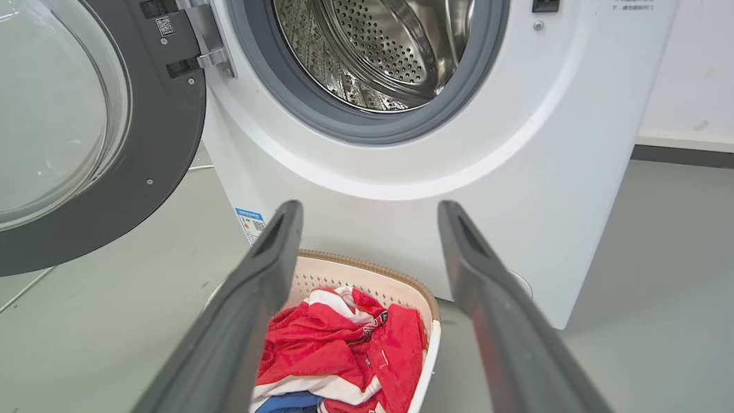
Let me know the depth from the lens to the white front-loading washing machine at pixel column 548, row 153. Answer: Roughly 36.4 cm from the viewpoint.
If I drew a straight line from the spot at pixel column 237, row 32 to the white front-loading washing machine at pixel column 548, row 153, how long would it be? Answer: The distance is about 41.5 cm.
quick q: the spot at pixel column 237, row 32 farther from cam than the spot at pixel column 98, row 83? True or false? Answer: True.
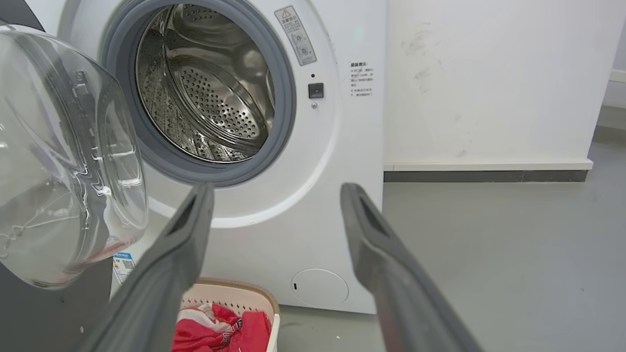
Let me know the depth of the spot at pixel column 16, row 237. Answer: Roughly 23.9 cm from the viewpoint.
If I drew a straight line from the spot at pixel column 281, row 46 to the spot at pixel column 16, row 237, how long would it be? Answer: The distance is about 38.3 cm.
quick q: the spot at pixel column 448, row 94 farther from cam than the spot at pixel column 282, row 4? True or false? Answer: True.
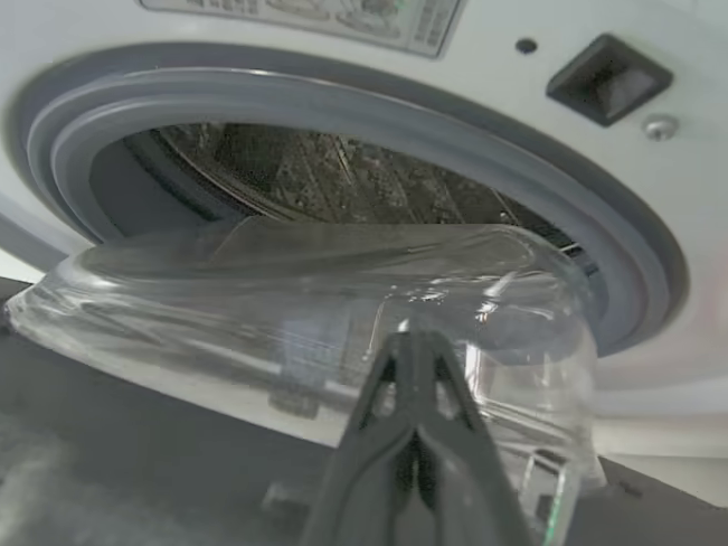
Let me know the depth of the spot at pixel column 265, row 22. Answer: Roughly 15.4 cm from the viewpoint.
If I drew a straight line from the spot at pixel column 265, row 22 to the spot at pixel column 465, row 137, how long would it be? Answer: The distance is about 6.6 cm.
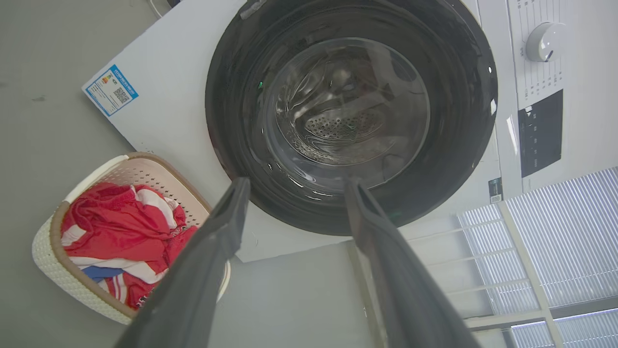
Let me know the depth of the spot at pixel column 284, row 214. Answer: Roughly 52.5 cm from the viewpoint.
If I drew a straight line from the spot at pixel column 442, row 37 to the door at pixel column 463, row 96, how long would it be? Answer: The distance is about 9.7 cm.
